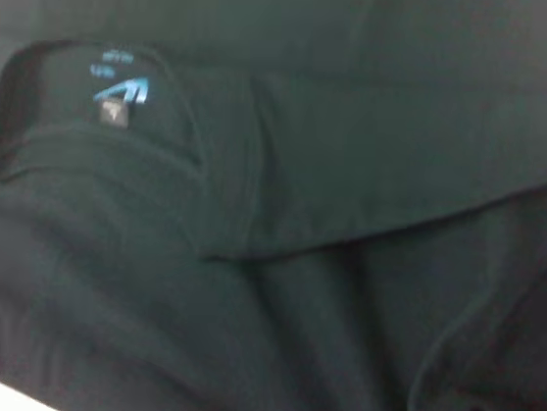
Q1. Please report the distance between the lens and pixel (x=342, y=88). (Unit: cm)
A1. 27.6 cm

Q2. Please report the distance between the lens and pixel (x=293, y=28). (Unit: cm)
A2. 29.2 cm

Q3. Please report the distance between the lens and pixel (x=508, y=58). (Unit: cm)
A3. 24.1 cm

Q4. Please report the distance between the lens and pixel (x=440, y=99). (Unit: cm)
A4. 25.8 cm

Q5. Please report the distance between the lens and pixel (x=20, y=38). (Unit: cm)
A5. 38.1 cm

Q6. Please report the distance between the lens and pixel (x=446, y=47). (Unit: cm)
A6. 25.4 cm

